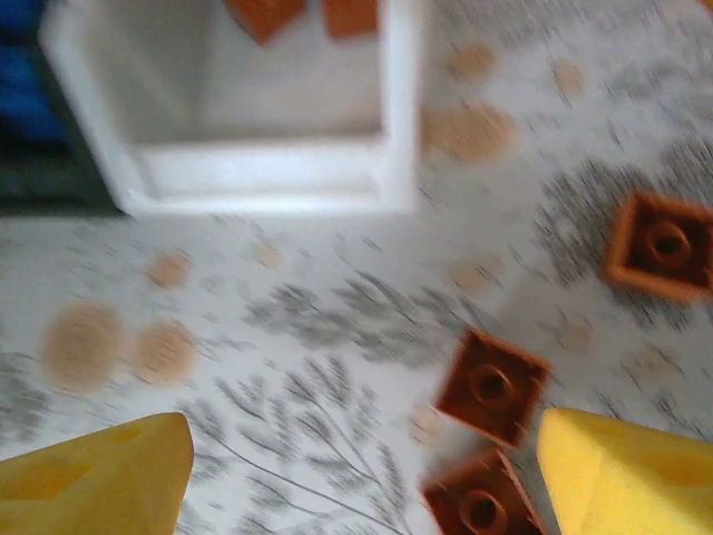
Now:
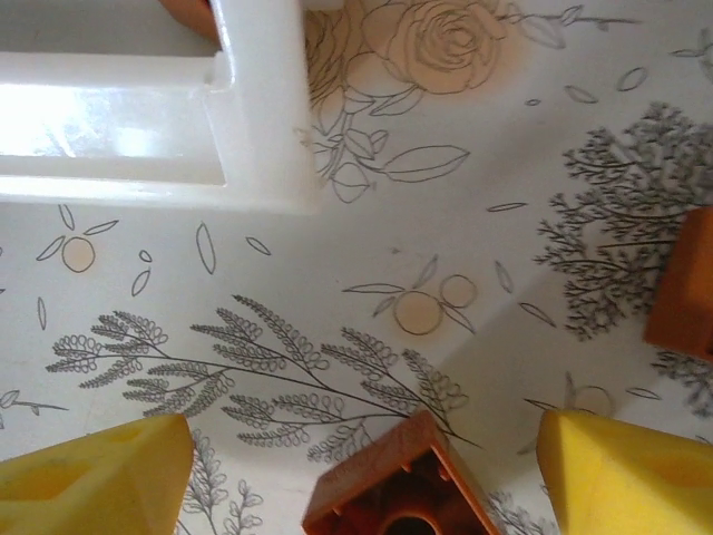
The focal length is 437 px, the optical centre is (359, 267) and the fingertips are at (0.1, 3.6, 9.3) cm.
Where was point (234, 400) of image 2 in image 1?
[359, 334]
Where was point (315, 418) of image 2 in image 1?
[409, 341]
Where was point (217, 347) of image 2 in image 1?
[347, 302]
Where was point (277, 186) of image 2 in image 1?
[399, 196]
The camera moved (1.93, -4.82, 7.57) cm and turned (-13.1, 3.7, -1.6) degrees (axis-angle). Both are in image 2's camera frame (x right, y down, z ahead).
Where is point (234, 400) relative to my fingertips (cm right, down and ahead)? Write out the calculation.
Same point in image 1: (359, 334)
Lens distortion: small
Without the rotation = (359, 334) rotated by (13.1, -3.7, 1.6) degrees = (330, 233)
Parallax in y = 233 - 400 = -167 px
Pixels from centre = 233 - 267 = -34 px
Depth = (focal length * move down - pixels from centre * move ahead) / parallax = (437 * (-4.82) - (-34) * 7.57) / (-167) = (-2106.34 - (-257.38)) / (-167) = -1848.96 / (-167) = 11.1 cm
Right of the camera = (x - centre x) * depth / focal length = (234 - 359) * 11.1 / 437 = -3.2 cm
Down from the camera = (y - centre y) * depth / focal length = (400 - 267) * 11.1 / 437 = 3.4 cm
From the fingertips = (right, down, depth) - fingertips = (-3.2, 3.4, 11.1) - (0.1, 3.6, 9.3) = (-3.3, -0.2, 1.8) cm
Between the fingers? no
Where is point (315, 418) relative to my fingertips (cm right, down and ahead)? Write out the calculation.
Same point in image 1: (409, 341)
Lens distortion: small
Without the rotation = (409, 341) rotated by (13.1, -3.7, 1.6) degrees = (379, 241)
Parallax in y = 241 - 418 = -177 px
Pixels from centre = 241 - 267 = -26 px
Depth = (focal length * move down - pixels from centre * move ahead) / parallax = (437 * (-4.82) - (-26) * 7.57) / (-177) = (-2106.34 - (-196.82)) / (-177) = -1909.52 / (-177) = 10.8 cm
Right of the camera = (x - centre x) * depth / focal length = (315 - 359) * 10.8 / 437 = -1.1 cm
Down from the camera = (y - centre y) * depth / focal length = (418 - 267) * 10.8 / 437 = 3.7 cm
From the fingertips = (right, down, depth) - fingertips = (-1.1, 3.7, 10.8) - (0.1, 3.6, 9.3) = (-1.2, 0.1, 1.5) cm
Between the fingers? maybe
